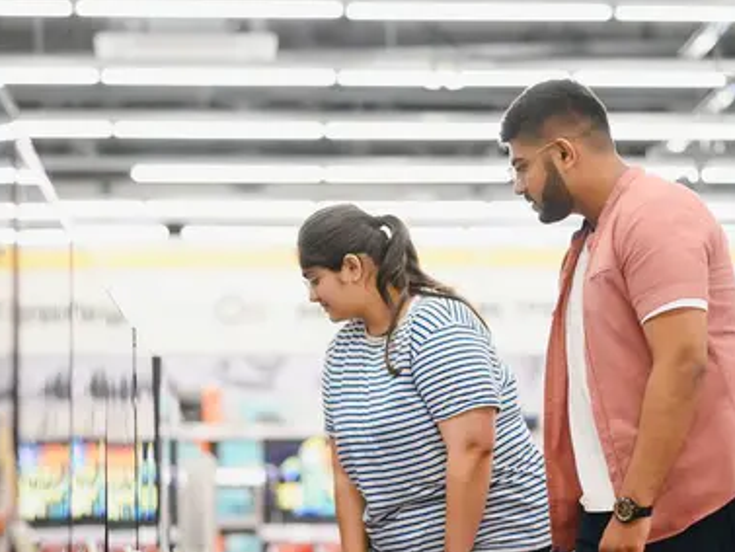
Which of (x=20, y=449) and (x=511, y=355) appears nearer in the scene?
(x=20, y=449)

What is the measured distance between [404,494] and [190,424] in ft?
17.8

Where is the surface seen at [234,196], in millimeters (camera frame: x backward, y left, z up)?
(-16346, 1292, 779)

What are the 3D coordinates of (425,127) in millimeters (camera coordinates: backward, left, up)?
(-12501, -436, 1104)

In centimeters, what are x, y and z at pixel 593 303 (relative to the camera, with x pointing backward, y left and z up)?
(-277, -37, -5)

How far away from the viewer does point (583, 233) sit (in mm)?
3002

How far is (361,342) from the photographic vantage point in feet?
10.5

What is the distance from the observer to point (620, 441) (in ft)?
8.87

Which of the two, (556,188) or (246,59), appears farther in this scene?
(246,59)

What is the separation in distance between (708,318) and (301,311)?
11.0 meters

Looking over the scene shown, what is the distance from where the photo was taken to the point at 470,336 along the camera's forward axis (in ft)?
10.2

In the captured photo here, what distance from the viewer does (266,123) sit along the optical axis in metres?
12.4

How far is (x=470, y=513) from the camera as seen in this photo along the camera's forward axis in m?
2.96

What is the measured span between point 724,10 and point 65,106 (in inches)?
346

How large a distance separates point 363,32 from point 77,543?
12.6 meters

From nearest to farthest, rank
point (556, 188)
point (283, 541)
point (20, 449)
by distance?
point (20, 449) < point (556, 188) < point (283, 541)

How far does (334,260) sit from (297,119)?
9.51m

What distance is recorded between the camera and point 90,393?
11.3ft

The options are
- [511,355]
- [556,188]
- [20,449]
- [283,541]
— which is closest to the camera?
[20,449]

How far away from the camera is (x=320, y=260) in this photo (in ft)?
10.5

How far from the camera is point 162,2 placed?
888 cm

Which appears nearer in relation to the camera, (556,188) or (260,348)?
(556,188)

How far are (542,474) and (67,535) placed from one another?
92 centimetres
